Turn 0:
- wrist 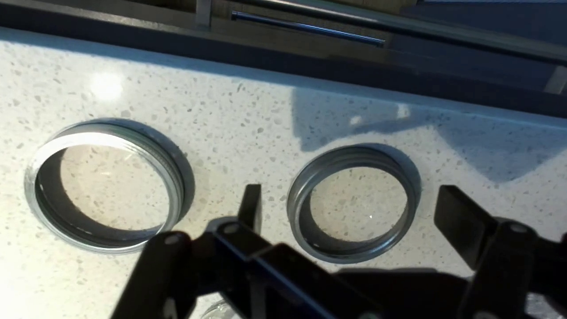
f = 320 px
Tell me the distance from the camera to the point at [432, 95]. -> 23.6 cm
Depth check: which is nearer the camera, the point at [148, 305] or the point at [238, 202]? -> the point at [148, 305]
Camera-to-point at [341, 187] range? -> 22.7 cm
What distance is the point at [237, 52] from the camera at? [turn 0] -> 21.0 cm
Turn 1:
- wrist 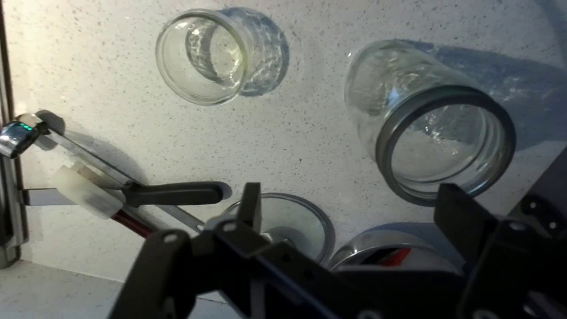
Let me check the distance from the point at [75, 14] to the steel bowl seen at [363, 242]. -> 44.3 cm
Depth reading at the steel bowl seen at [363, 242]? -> 46.6 cm
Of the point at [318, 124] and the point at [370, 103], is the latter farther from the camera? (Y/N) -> N
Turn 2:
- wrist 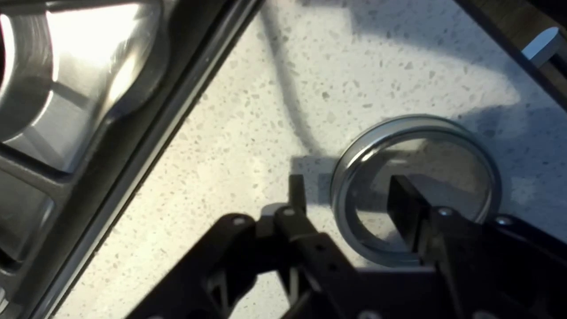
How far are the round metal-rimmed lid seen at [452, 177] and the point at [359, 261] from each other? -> 7.7 cm
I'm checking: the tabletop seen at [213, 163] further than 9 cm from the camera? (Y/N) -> Y
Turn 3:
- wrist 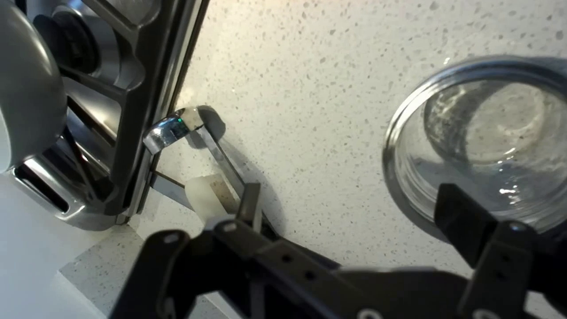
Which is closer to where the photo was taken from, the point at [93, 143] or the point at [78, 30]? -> the point at [78, 30]
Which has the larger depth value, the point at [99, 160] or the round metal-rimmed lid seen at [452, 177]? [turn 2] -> the round metal-rimmed lid seen at [452, 177]
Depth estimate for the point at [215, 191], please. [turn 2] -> 19.2 cm
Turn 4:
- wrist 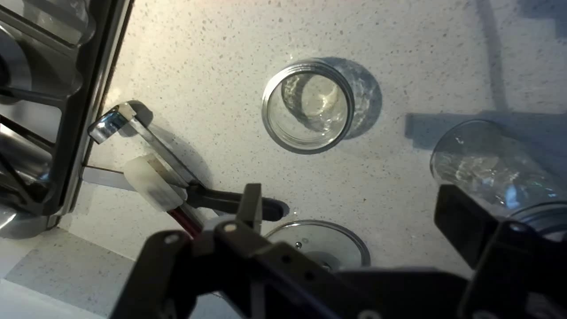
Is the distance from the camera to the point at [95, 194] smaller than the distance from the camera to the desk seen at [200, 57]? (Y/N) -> N
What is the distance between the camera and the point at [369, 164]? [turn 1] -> 42.2 cm
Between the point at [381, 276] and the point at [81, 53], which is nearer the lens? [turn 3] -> the point at [381, 276]
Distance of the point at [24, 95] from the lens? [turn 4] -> 35.2 cm
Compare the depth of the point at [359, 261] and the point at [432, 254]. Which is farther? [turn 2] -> the point at [359, 261]
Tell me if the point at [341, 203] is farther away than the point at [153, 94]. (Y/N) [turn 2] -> Y
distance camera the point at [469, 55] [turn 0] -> 27.3 cm
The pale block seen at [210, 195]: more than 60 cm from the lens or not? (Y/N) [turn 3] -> N
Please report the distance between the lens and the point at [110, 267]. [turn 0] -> 23.7 cm
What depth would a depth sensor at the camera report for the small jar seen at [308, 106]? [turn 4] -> 37.3 cm
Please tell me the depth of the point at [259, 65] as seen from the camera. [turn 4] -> 35.6 cm
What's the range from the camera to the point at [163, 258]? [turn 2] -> 21.4 cm
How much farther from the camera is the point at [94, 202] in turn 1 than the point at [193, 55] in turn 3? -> 15.1 cm
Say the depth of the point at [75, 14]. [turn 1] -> 33.6 cm
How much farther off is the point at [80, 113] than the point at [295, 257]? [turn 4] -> 27.8 cm
